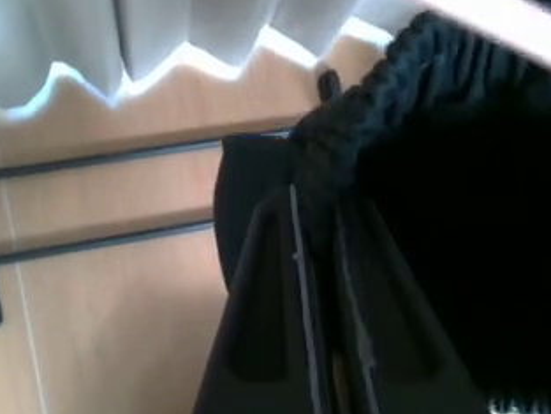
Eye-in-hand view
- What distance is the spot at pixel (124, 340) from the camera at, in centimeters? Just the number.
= 112.5
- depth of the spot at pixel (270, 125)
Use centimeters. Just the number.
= 126.1
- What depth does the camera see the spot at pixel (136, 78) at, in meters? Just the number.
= 1.155
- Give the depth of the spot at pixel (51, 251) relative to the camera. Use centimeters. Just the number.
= 111.9
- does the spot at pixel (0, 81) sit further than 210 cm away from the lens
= No
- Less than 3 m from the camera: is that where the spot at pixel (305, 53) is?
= Yes
